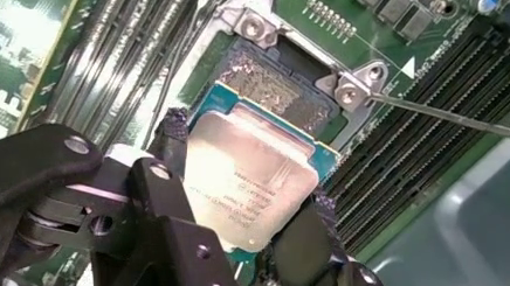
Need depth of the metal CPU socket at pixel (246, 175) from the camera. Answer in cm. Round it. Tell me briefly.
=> Roughly 14 centimeters from the viewpoint.
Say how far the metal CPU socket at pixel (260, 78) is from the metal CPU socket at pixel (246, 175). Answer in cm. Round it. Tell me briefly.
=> ~6 centimeters
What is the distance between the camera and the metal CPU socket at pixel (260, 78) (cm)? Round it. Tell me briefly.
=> Around 18 centimeters.
